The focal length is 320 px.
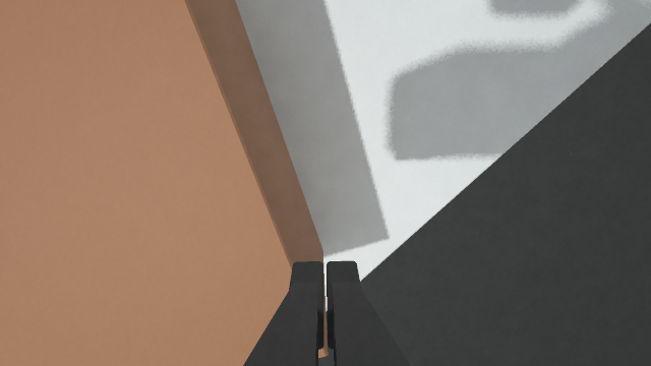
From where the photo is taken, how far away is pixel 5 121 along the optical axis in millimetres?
112

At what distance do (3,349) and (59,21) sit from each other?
0.143 m

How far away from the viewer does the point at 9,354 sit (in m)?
0.144

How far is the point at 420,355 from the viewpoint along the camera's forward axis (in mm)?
1122

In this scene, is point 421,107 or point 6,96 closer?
point 6,96

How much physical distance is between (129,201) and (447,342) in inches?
48.26

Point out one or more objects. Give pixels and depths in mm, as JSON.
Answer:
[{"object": "box", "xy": [140, 186], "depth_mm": 121}]

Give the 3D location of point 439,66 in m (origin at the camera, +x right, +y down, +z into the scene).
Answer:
(0.072, -0.073, 0.203)

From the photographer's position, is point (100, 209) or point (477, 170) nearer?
point (100, 209)

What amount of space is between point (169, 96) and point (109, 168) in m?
0.036

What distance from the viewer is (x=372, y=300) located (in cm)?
104.3

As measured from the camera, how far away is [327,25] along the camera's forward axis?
193mm

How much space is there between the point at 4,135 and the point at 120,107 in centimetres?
4.3

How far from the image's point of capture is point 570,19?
0.644 feet

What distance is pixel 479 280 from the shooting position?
3.380 feet

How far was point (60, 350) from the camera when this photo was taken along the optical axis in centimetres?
14.4

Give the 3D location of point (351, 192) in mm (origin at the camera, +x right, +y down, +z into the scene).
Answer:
(18, 7, 228)

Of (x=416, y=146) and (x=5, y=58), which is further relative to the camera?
(x=416, y=146)
